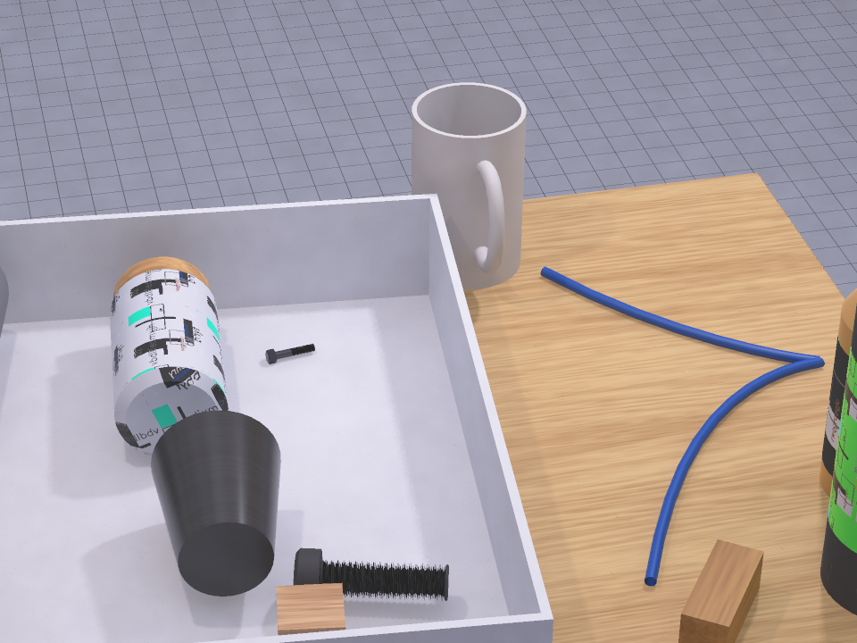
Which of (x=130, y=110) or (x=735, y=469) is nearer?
(x=735, y=469)

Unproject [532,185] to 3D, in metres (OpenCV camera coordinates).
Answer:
(0.128, -0.167, 2.837)

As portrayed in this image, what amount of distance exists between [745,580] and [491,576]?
13.7 centimetres

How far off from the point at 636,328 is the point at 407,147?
1.481 meters

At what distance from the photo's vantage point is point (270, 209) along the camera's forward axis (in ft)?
4.680

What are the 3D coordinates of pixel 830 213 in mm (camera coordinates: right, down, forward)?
(485, -130, 2789)

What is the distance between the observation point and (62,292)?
1439 mm

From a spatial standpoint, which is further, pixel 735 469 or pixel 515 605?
pixel 735 469

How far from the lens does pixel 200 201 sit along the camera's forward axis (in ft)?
9.181

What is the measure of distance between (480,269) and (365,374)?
4.48 inches

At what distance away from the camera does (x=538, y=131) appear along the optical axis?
116.05 inches

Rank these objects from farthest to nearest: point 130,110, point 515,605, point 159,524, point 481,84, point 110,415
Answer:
point 130,110
point 481,84
point 110,415
point 159,524
point 515,605

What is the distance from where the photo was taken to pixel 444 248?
1.390 metres

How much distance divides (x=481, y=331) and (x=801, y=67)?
174.8 cm

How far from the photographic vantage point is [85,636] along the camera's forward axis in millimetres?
1208

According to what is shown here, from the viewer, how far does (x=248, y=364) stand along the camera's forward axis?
1.412 metres

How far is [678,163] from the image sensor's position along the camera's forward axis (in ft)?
9.462
